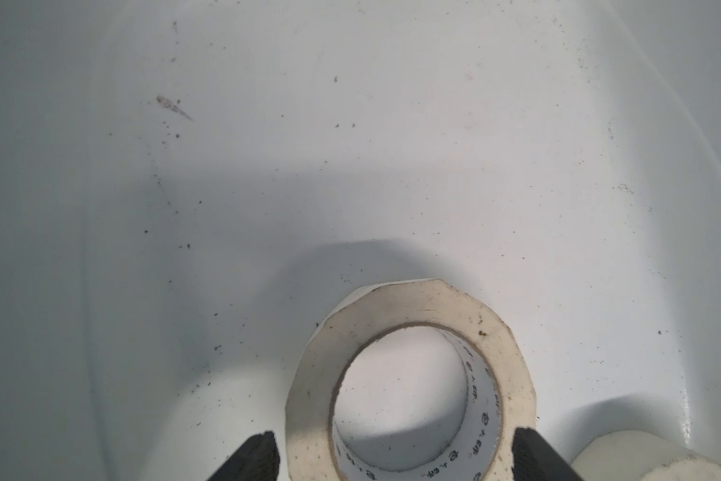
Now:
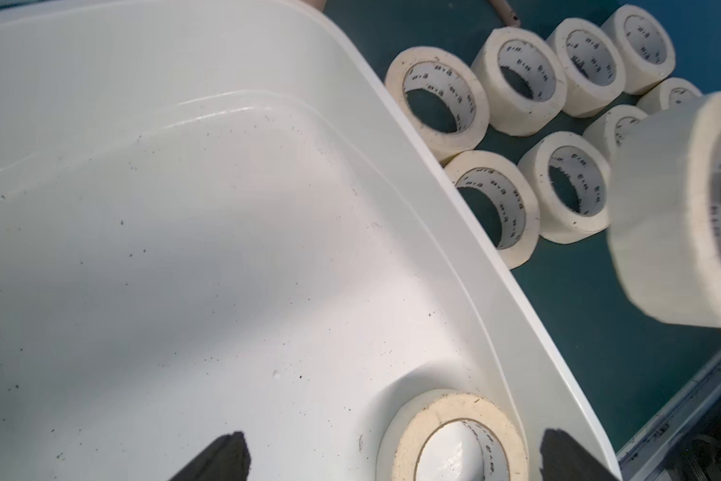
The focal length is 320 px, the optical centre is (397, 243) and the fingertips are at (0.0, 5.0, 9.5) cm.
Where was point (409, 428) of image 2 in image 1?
out of view
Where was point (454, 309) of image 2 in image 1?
[701, 336]
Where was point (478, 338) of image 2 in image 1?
out of view
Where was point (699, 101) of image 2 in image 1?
out of view
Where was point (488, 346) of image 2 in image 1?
out of view
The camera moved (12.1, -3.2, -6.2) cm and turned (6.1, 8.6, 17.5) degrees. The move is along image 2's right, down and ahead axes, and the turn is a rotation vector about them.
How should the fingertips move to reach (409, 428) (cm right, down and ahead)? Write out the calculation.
Match in image 1: out of view, so can't triangulate
Depth by eye: about 23.1 cm
Right of the camera: about 0.9 cm
Down from the camera: about 12.4 cm
Offset = (right, down, depth) - fingertips = (0.9, 12.4, 23.1) - (0.0, 5.0, 9.5) = (0.9, 7.4, 13.6) cm
Between the fingers? no
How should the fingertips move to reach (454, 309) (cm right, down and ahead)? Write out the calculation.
Match in image 1: (701, 336)
Lens distortion: small
Without the rotation = (701, 336) rotated by (-6.1, -8.6, -17.5) degrees = (642, 279)
Shift in x = 642 - 454 = 188 px
Pixels from centre = 642 - 397 = 245 px
Depth = (focal length * move right - pixels from centre * move ahead) / shift = (320 * 12.1 - 245 * (-6.2)) / 188 = (3872 - (-1519)) / 188 = 5391 / 188 = 28.7 cm
Right of the camera: about 5.1 cm
Down from the camera: about 5.5 cm
Offset = (right, down, depth) - fingertips = (5.1, 5.5, 28.7) - (0.0, 5.0, 9.5) = (5.1, 0.5, 19.2) cm
Between the fingers? no
